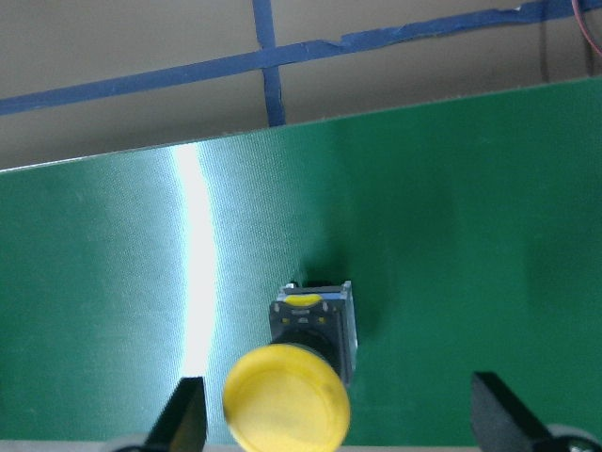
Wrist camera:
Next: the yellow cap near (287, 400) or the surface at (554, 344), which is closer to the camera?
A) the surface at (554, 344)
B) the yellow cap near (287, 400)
B)
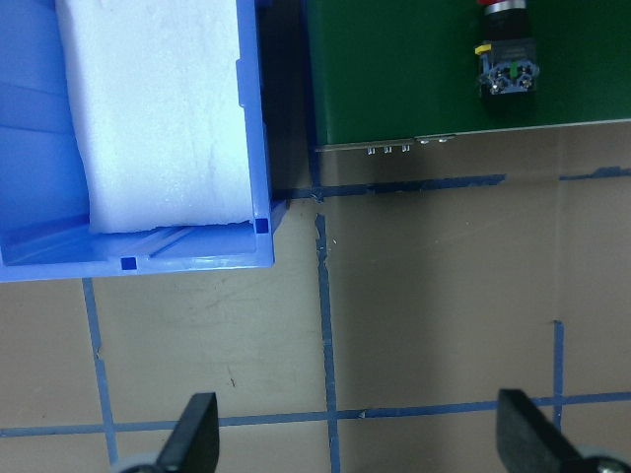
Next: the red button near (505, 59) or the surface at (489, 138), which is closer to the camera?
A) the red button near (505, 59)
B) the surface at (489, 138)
A)
